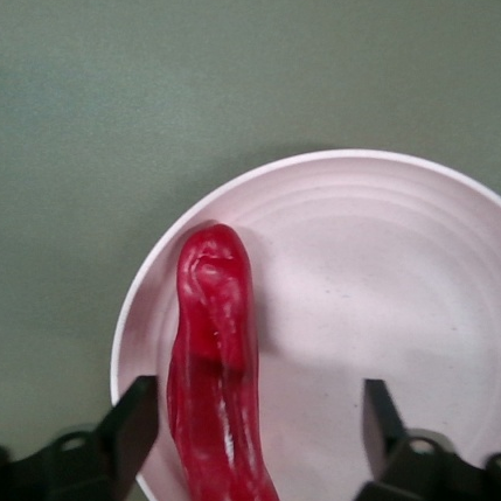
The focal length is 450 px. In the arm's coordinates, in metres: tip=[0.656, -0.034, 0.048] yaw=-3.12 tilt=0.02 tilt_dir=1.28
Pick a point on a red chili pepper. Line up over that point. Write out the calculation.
Red chili pepper: pixel (213, 371)
Where the gripper would land: (263, 390)
Gap right in the picture ≈ -0.019 m
Gap up in the picture ≈ 0.011 m
Picture right, in the arm's axes = (cos(yaw), sin(yaw)) = (cos(-3.12), sin(-3.12)) = (-1.000, -0.022)
Picture up, in the arm's axes = (-sin(yaw), cos(yaw)) = (0.022, -1.000)
Move = gap right × picture right + gap up × picture up = -0.019 × (-1.000, -0.022) + 0.011 × (0.022, -1.000) = (0.019, -0.011) m
New position = tip + move = (0.656, -0.034) + (0.019, -0.011) = (0.675, -0.045) m
Distance to move = √(0.019² + (-0.011)²) = 0.022 m
Lined up to begin with (within 0.02 m)? 0.022 ≥ 0.02, so no
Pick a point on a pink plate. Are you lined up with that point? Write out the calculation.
Pink plate: pixel (399, 275)
Where the gripper would land: (263, 390)
Gap right in the picture ≈ 0.060 m
Gap up in the picture ≈ 0.042 m
Picture right, in the arm's axes = (cos(yaw), sin(yaw)) = (cos(-3.12), sin(-3.12)) = (-1.000, -0.022)
Picture up, in the arm's axes = (-sin(yaw), cos(yaw)) = (0.022, -1.000)
Move = gap right × picture right + gap up × picture up = 0.060 × (-1.000, -0.022) + 0.042 × (0.022, -1.000) = (-0.059, -0.043) m
New position = tip + move = (0.656, -0.034) + (-0.059, -0.043) = (0.597, -0.077) m
Distance to move = √((-0.059)² + (-0.043)²) = 0.073 m
Lined up (within 0.02 m)? 0.073 ≥ 0.02, so no
